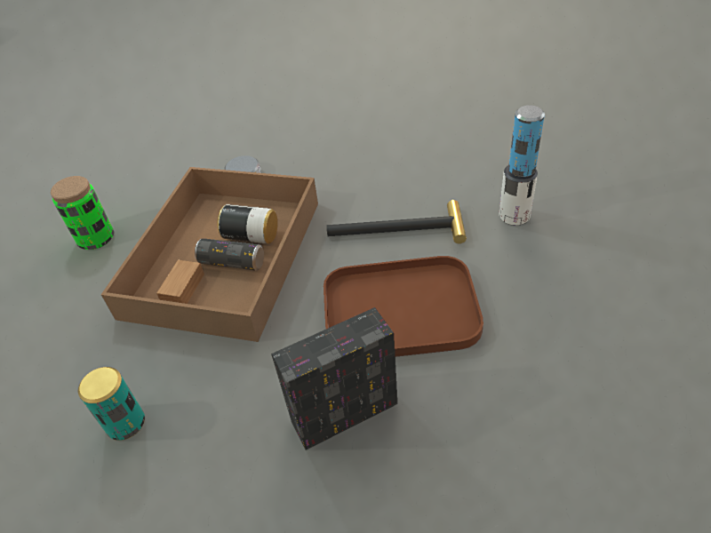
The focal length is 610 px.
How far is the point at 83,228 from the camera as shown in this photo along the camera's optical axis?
4.252 ft

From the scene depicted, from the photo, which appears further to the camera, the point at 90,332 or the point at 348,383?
the point at 90,332

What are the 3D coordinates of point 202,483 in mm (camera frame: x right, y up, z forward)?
(-237, -336, 943)

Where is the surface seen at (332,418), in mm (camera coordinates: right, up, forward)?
(-35, -236, 947)

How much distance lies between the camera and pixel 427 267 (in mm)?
1223

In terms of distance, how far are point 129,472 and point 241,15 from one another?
5.593 feet

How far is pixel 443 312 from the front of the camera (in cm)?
114.0

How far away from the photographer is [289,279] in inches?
48.64

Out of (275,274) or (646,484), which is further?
(275,274)

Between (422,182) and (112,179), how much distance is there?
770 mm

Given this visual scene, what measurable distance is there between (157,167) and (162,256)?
0.342 metres

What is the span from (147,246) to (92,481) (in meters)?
0.487

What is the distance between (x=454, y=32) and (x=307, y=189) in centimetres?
94.9

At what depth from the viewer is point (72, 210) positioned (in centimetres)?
126.0

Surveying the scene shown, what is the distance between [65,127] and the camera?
5.646 feet

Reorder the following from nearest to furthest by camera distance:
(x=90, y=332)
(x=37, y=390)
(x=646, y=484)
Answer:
(x=646, y=484) < (x=37, y=390) < (x=90, y=332)

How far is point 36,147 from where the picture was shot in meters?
1.661

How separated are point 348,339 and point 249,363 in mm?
293

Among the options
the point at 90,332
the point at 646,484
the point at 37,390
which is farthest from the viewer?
the point at 90,332

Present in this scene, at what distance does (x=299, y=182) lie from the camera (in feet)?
4.441

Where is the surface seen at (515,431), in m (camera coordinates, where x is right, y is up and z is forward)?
(0.253, -0.260, 0.963)

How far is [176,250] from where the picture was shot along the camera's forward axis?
1.318 meters
